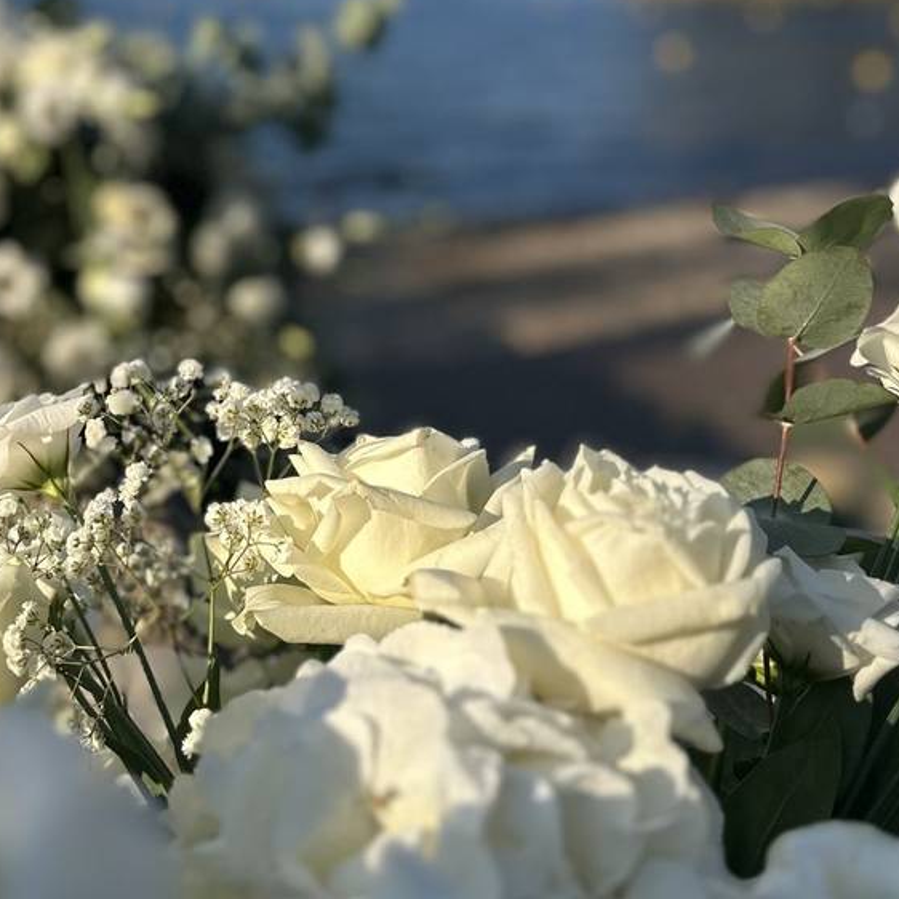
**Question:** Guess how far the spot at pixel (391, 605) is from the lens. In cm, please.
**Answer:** 71.8 centimetres

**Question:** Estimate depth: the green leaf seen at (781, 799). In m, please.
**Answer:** 0.695 metres

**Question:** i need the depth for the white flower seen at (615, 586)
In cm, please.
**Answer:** 64.9 centimetres

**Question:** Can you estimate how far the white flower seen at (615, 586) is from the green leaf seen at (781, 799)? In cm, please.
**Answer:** 9.7 centimetres

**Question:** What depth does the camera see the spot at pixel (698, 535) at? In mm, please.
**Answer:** 650 millimetres

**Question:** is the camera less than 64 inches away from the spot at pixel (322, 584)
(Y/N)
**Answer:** Y

